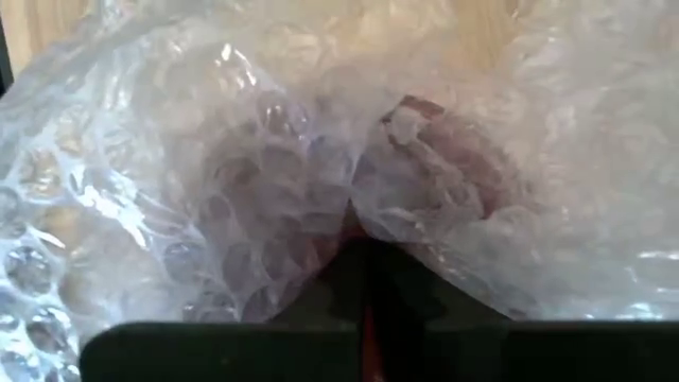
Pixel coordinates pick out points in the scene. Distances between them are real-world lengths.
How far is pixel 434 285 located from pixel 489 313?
12 millimetres

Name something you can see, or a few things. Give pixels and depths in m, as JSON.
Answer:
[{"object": "bubble wrap", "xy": [367, 228], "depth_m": 0.091}]

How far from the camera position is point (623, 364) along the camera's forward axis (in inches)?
1.40

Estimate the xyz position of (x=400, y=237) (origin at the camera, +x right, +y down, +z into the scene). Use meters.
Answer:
(0.016, 0.012, 0.089)

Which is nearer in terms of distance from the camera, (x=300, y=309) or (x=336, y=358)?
(x=336, y=358)

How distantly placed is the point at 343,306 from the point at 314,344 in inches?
1.09

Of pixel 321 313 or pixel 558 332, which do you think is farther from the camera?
pixel 321 313

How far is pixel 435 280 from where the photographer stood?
72 millimetres

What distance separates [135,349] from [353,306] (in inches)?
1.43

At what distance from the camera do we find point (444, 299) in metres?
0.064

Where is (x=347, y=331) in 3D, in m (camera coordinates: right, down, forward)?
(0.001, 0.014, 0.034)

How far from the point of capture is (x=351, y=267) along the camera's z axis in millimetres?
78

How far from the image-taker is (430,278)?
0.073 m

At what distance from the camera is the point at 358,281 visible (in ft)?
0.236

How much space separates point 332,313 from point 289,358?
2.5 centimetres

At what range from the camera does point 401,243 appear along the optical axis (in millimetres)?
90

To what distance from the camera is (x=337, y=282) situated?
0.071m
